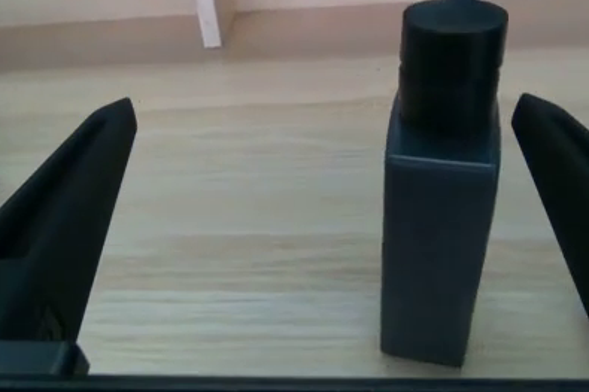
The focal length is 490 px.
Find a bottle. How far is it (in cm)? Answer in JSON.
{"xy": [443, 236], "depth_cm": 15.4}
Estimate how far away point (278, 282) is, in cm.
22.9
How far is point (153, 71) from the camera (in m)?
0.437
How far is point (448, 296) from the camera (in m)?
0.169
